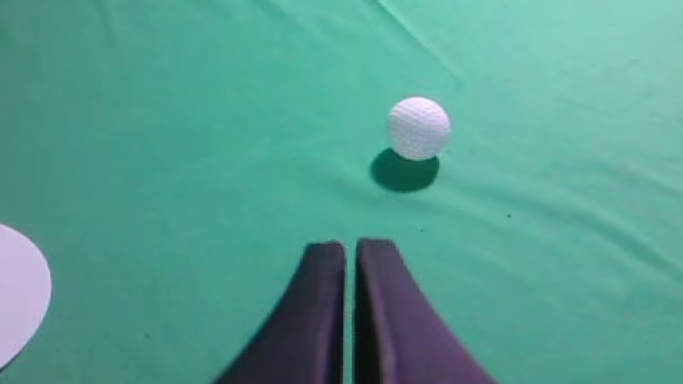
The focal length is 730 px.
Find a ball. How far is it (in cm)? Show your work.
Pixel: (420, 126)
Endpoints: (388, 129), (450, 129)
Size in the image = 450 − 388 = 62 px
True size ≈ 3.9 cm
Depth = focal length × true size ÷ size in the image = 730 × 3.9 ÷ 62 = 45.9 cm
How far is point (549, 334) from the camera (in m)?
0.365
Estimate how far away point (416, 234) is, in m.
0.419
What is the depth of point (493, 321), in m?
0.371
